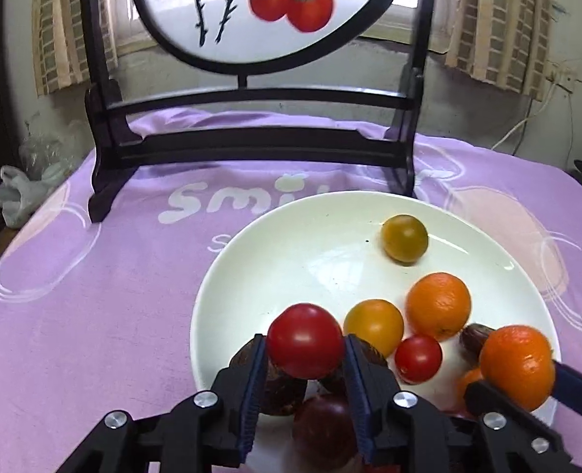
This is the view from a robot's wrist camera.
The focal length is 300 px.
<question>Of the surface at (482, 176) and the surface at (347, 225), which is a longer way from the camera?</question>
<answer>the surface at (482, 176)</answer>
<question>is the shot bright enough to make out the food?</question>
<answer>Yes, it's well lit and the food is easy to see.</answer>
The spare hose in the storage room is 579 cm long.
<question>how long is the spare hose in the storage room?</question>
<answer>The spare hose is 579 cm long.</answer>
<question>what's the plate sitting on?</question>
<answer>The plate is on a purple surface with pale printed markings.</answer>
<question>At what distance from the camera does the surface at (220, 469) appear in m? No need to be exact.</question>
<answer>0.13 metres</answer>
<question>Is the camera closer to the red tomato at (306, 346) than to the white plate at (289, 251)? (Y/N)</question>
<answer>Y</answer>
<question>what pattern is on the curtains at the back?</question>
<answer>checked, plaid-like lines</answer>
